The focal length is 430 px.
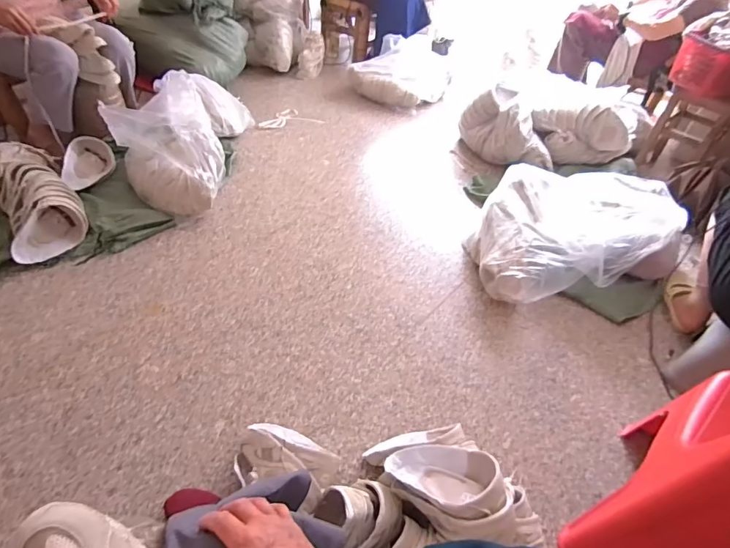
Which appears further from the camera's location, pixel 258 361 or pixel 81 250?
pixel 81 250

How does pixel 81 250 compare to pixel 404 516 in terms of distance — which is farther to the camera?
pixel 81 250

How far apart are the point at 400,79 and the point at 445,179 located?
0.65 meters

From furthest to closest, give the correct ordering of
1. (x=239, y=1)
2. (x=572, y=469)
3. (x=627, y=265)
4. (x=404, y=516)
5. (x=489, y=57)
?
(x=489, y=57) > (x=239, y=1) > (x=627, y=265) > (x=572, y=469) > (x=404, y=516)

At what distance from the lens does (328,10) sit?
2.37m

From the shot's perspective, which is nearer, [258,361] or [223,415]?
[223,415]

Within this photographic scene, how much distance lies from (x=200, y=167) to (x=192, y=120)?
0.19 metres

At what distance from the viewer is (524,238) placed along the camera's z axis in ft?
4.12

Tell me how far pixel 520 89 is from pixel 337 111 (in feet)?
2.71

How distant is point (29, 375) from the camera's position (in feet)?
3.25

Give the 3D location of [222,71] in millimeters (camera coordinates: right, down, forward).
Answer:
(-629, -897, 1883)

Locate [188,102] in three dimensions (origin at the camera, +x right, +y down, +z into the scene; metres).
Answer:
(-0.588, -0.570, 1.417)

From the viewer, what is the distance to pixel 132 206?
1353 millimetres

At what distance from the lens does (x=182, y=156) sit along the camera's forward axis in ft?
4.50

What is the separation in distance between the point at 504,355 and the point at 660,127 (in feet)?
4.30

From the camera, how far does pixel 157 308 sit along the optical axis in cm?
116.2

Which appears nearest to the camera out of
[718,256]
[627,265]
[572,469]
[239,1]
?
[572,469]

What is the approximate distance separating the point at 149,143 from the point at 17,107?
497 millimetres

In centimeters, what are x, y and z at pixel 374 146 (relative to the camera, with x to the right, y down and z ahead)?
(4.2, -56.5, 188.1)

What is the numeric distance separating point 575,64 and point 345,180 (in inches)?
54.55

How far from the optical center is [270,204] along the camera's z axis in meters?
1.52

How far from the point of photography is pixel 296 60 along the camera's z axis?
2230 millimetres

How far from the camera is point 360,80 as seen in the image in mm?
2072
